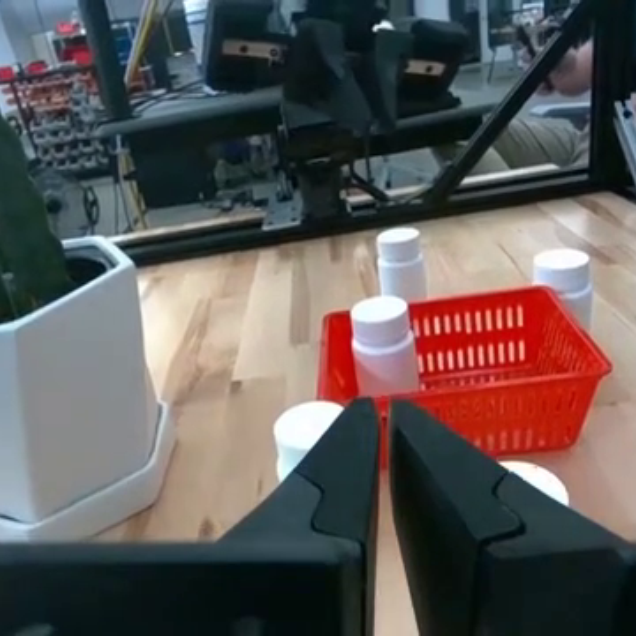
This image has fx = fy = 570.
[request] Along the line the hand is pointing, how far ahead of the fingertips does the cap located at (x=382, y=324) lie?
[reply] 219 millimetres
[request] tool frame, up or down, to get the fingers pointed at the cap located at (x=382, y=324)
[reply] down
